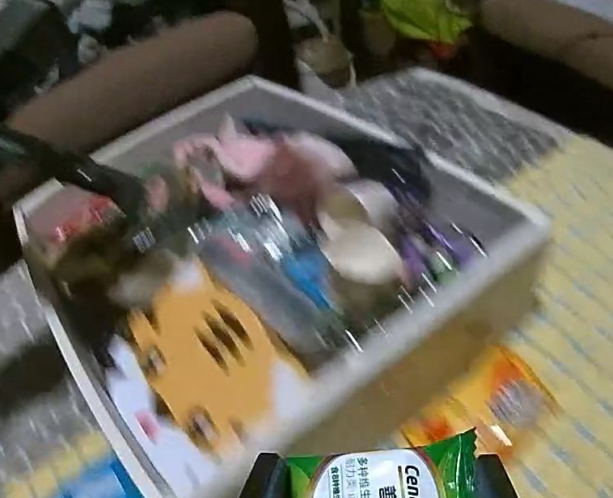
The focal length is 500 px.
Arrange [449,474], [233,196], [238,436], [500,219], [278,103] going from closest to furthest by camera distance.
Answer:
[449,474], [238,436], [500,219], [233,196], [278,103]

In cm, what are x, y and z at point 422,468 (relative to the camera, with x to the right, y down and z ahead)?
(2.7, 5.1, 10.7)

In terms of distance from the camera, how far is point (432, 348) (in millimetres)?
298

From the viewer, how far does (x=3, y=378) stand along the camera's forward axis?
441mm

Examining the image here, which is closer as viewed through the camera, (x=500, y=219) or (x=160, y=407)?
(x=160, y=407)

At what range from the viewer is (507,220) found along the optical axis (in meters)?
0.350

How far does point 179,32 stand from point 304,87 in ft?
1.404

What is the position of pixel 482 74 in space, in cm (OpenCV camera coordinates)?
(44.9, -48.3, 123.3)

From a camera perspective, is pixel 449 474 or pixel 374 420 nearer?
pixel 449 474

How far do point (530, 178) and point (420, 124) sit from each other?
0.565 feet

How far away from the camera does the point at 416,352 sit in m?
0.286

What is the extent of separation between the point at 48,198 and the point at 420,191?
376mm

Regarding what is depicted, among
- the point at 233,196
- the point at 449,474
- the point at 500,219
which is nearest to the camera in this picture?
the point at 449,474

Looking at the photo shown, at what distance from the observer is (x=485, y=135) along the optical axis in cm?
60.0

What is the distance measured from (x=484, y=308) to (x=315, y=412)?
0.466 feet

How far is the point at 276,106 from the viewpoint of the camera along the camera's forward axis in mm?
551

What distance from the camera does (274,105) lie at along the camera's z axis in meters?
0.552

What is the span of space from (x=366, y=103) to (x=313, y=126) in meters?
0.222

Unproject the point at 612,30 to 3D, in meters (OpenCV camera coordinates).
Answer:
(0.649, -0.528, 0.898)

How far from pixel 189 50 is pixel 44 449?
90.3cm

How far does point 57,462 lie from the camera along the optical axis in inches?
14.16

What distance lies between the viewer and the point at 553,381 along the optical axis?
33.8 centimetres
